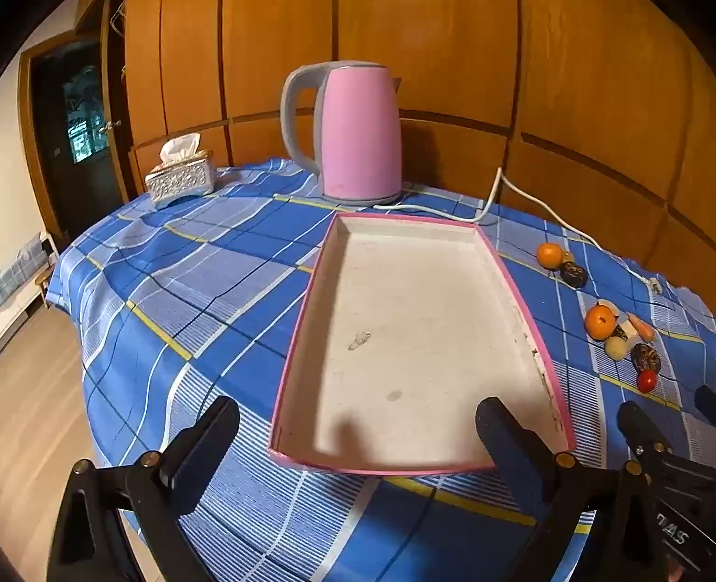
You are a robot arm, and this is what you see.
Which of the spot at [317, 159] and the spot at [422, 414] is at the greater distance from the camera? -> the spot at [317, 159]
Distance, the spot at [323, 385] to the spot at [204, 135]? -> ~93.3 cm
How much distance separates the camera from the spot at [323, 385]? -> ~19.4 cm
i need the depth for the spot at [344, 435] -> ~16.4 cm
